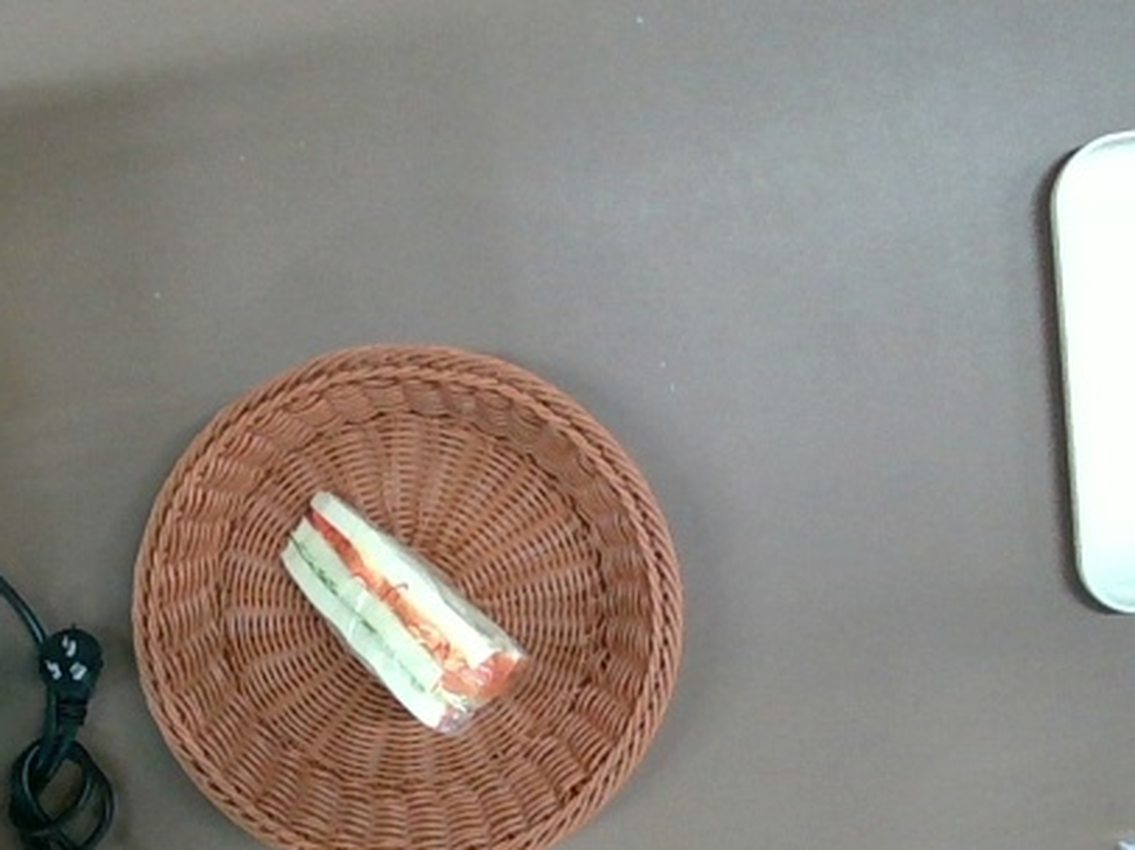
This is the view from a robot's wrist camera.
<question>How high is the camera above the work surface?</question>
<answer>618mm</answer>
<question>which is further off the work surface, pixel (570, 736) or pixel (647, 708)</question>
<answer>Pixel (647, 708)</answer>
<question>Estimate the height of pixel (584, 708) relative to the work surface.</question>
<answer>25mm</answer>
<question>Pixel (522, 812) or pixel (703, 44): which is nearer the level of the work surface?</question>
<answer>Pixel (703, 44)</answer>
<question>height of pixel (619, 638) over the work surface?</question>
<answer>29mm</answer>
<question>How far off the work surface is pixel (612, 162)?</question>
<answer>0mm</answer>
